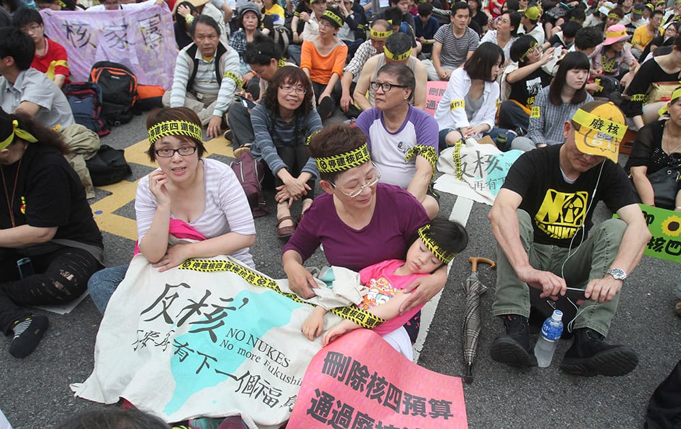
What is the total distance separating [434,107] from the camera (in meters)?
6.73

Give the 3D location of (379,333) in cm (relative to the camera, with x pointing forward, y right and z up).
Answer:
(247, 22, -66)

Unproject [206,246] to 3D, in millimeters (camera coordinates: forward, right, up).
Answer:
(2758, -836, -201)

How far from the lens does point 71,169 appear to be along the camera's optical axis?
3.09 m

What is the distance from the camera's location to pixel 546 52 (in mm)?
6348

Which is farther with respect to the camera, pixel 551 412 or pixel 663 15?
pixel 663 15

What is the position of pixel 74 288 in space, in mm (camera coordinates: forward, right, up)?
(3074, -1844, -512)

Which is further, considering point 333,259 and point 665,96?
point 665,96

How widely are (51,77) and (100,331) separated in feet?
15.8

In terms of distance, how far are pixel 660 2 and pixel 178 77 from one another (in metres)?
15.3

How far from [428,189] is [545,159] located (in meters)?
1.17

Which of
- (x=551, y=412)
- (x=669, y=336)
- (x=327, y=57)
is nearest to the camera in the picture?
(x=551, y=412)

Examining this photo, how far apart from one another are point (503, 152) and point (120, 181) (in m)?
4.40

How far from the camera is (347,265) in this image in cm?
273

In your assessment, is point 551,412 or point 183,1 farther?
point 183,1

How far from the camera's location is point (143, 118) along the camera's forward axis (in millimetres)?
6641

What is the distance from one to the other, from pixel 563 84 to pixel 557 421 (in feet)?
12.5

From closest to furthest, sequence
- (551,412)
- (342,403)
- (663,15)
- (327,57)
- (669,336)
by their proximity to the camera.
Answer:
(342,403), (551,412), (669,336), (327,57), (663,15)

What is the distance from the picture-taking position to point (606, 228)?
2.73 metres

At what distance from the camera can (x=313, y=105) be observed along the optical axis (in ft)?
15.0

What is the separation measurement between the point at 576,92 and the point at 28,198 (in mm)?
5296

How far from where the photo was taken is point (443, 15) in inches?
445

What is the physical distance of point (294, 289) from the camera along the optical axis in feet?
8.66
